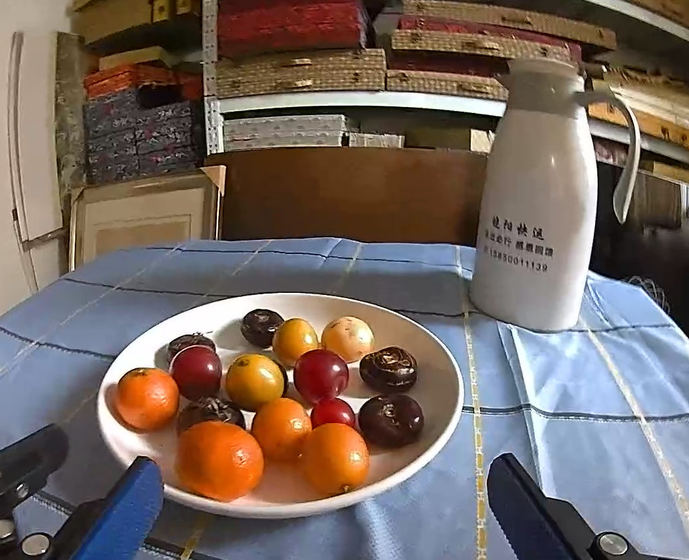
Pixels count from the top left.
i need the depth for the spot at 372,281 Maybe 0.534 metres.
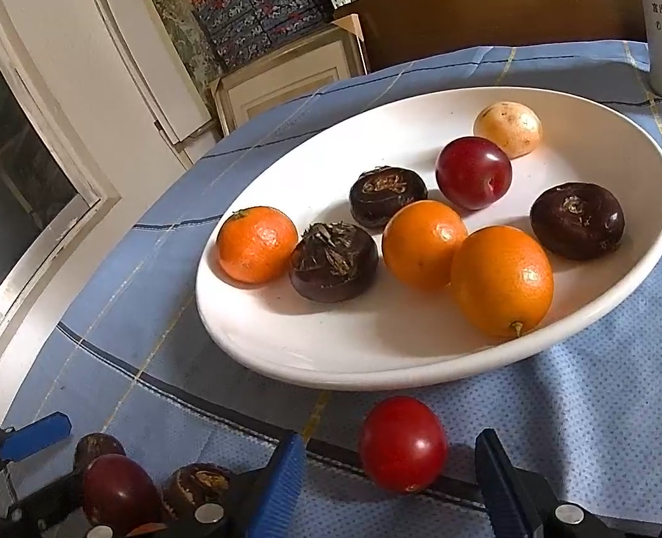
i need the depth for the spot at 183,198 Maybe 0.492 metres.
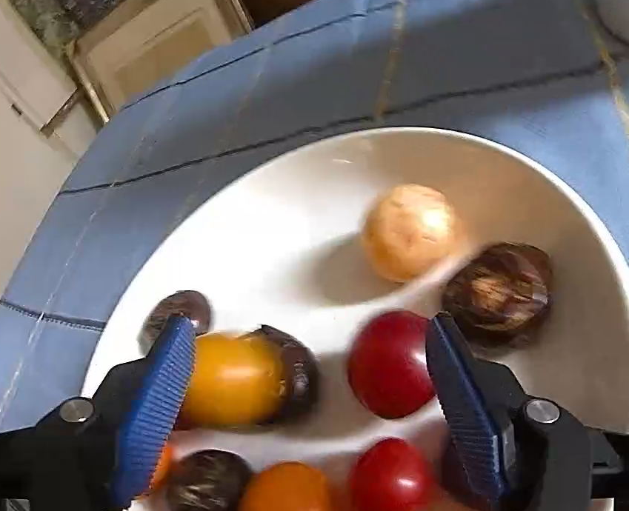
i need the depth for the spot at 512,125 Maybe 0.231 metres.
